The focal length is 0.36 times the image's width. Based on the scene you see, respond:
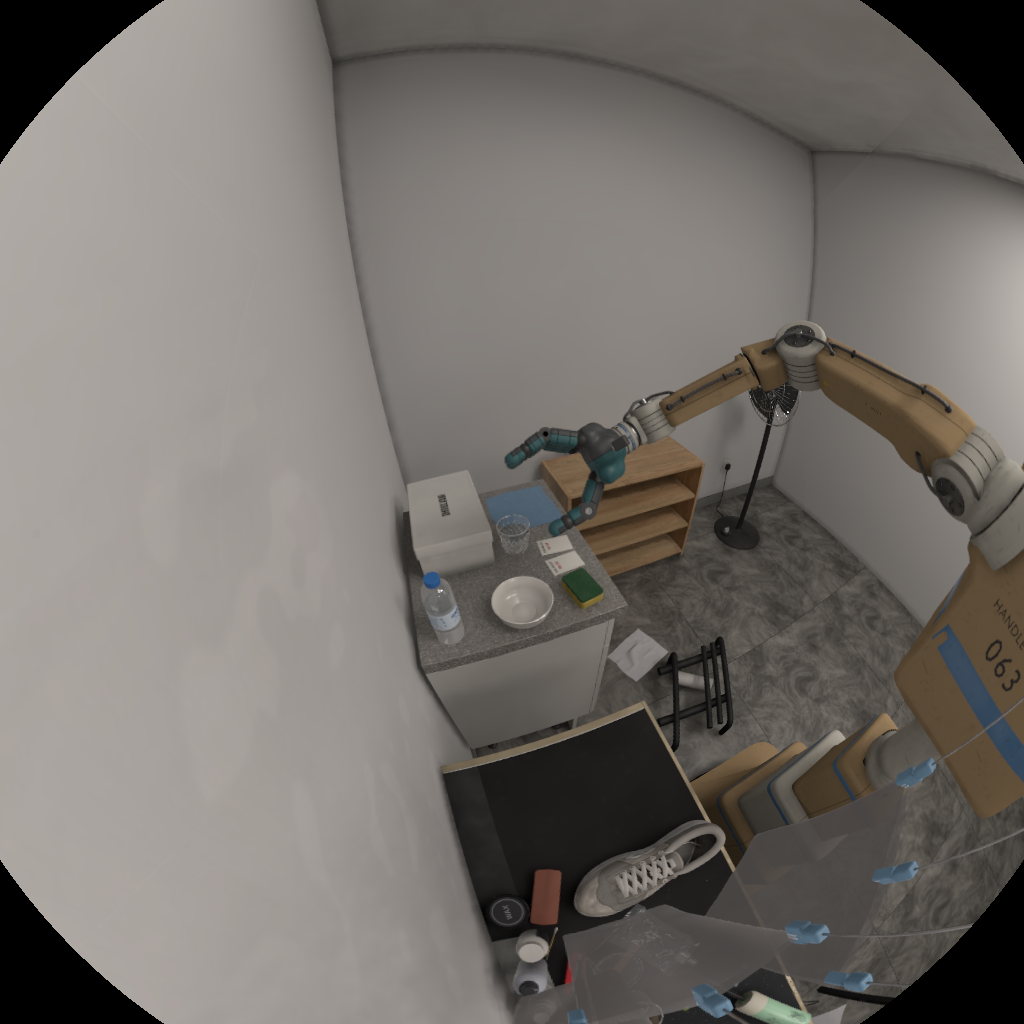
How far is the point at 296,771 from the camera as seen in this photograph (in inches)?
7.16

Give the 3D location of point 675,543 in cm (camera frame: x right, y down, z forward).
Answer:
(95.8, 18.4, 203.9)

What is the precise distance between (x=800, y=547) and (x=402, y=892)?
2.626 meters

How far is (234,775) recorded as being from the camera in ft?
0.402

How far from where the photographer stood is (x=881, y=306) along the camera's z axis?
3.681ft

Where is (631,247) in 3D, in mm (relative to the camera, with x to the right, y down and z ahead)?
(514, -1137, 1268)

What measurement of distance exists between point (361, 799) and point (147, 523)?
294 millimetres

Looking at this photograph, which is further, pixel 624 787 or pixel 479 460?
pixel 479 460

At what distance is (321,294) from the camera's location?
567 millimetres

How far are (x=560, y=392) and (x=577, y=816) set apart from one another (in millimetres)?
1540

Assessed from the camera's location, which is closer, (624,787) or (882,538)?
(624,787)

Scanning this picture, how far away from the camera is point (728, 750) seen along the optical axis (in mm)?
1112

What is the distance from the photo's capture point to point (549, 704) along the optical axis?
1.066 m

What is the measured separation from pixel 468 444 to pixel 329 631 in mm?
1347

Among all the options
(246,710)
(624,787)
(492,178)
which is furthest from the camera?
(492,178)

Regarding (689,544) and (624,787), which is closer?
(624,787)

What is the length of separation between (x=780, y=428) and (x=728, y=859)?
8.785 ft

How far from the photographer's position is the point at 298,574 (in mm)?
307

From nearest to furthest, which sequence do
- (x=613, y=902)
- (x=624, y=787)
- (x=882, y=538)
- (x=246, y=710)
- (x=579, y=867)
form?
(x=246, y=710) < (x=613, y=902) < (x=579, y=867) < (x=624, y=787) < (x=882, y=538)

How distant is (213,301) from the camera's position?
19.4 centimetres

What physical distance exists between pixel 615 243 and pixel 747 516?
6.318ft

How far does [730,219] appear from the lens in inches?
48.70

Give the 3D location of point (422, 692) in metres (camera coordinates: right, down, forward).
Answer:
(-0.194, 0.392, 0.730)
